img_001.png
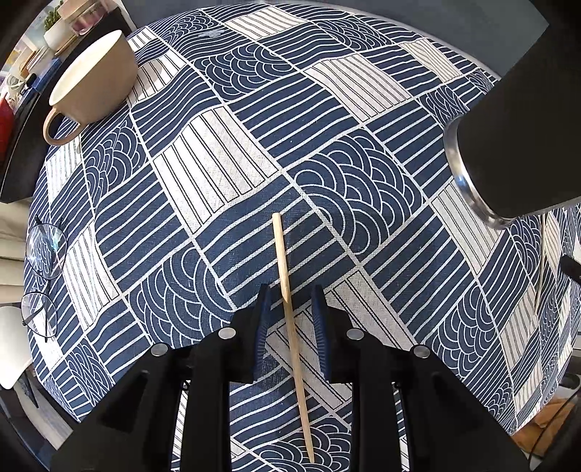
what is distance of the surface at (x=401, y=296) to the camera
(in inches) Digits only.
5.1
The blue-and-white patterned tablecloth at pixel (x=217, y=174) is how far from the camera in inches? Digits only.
5.4
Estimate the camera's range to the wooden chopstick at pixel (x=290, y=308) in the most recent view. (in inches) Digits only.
5.0
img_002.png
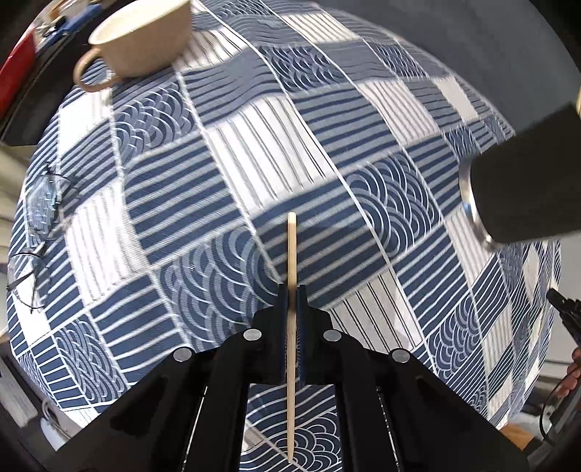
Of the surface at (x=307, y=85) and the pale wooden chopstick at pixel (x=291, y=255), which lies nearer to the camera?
pale wooden chopstick at pixel (x=291, y=255)
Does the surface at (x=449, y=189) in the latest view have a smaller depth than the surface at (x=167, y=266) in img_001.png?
No
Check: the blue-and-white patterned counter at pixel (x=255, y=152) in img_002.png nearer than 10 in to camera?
Yes
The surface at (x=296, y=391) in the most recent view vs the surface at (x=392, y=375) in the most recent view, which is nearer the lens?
surface at (x=392, y=375) in the most recent view
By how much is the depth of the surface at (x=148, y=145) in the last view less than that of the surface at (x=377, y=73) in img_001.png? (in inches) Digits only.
0.9
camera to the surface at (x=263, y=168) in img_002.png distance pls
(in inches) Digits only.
5.7
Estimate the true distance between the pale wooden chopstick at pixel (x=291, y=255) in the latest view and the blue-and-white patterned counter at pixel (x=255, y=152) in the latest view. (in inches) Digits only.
2.9
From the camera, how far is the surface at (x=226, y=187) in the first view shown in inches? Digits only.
5.4
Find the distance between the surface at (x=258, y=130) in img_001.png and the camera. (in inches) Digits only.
5.7
